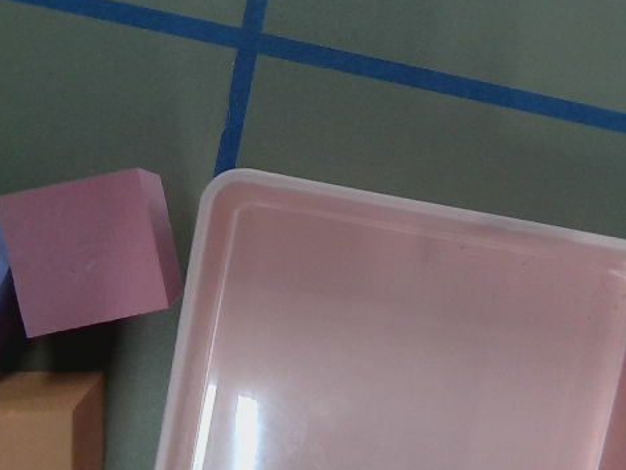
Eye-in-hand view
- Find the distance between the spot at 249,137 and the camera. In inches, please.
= 12.2
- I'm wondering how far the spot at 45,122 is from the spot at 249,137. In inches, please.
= 4.0
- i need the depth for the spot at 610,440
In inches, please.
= 13.2
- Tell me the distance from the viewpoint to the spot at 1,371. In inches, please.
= 11.9
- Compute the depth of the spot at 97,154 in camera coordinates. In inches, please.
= 11.9
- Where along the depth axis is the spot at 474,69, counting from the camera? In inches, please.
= 12.6
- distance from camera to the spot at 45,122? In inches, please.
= 11.8
